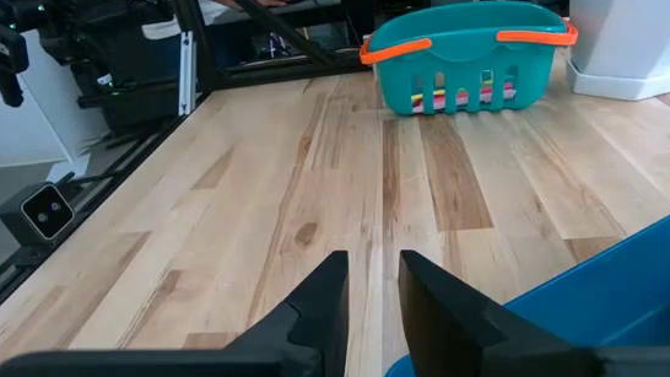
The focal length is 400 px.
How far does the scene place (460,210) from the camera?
33.7cm

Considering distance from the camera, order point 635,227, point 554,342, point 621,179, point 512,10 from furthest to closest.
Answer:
point 512,10 → point 621,179 → point 635,227 → point 554,342

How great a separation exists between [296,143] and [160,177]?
171mm

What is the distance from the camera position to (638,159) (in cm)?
35.7

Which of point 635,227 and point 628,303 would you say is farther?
point 635,227

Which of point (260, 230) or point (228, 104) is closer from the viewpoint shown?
point (260, 230)

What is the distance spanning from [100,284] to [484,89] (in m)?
0.448

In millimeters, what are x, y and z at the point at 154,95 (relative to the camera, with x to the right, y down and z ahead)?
(-352, -181, 781)

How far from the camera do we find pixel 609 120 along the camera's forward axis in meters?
0.423

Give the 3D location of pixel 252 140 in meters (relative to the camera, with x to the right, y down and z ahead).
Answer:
(-0.111, -0.064, 0.536)

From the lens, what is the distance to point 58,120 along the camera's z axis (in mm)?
2802

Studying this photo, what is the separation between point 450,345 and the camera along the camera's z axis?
0.069 meters

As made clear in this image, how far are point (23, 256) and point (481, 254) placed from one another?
406 millimetres

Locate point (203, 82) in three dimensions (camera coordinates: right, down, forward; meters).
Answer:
(-0.245, -0.196, 0.746)

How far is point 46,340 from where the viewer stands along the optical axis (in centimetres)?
28.7

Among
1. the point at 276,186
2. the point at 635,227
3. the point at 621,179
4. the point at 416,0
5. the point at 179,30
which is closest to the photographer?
the point at 635,227

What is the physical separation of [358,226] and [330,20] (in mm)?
918

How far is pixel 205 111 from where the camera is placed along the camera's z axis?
0.675 metres

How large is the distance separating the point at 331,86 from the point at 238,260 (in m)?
0.423

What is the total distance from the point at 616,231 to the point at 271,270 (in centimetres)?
25.9

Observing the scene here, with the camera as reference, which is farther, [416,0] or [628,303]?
[416,0]

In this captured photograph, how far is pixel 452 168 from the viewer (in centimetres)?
39.5

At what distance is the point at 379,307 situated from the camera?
26.4cm
